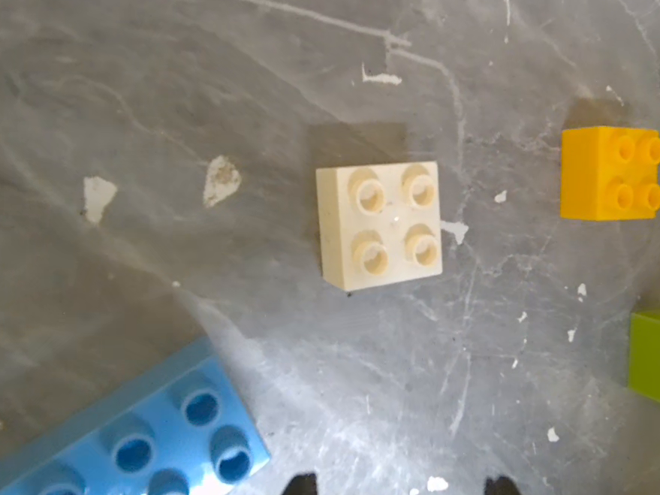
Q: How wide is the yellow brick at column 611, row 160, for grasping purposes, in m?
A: 0.035 m
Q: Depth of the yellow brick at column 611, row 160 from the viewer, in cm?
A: 17.7 cm
